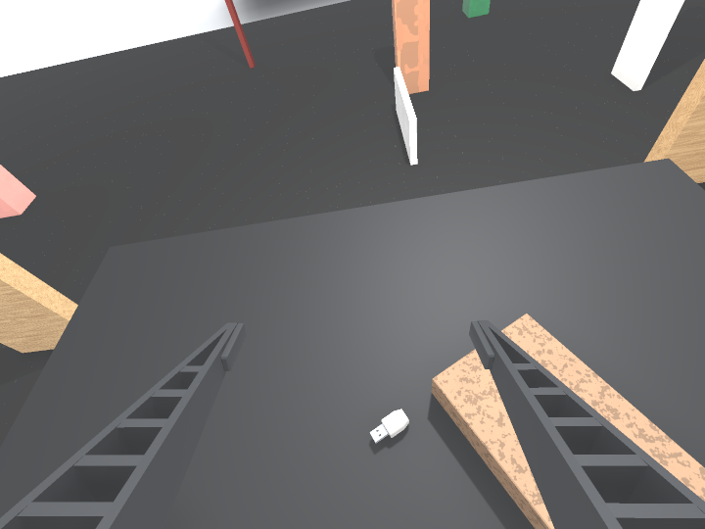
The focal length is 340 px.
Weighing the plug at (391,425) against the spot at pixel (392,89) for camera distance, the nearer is the plug at (391,425).
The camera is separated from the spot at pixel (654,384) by 25.4 centimeters.
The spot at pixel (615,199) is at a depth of 37.1 centimeters.
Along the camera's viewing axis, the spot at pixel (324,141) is 197.4 centimeters out.
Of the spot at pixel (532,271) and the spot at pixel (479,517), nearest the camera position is the spot at pixel (479,517).
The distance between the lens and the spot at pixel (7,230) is 194.2 centimeters.
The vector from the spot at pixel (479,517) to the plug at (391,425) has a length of 7.8 centimeters.
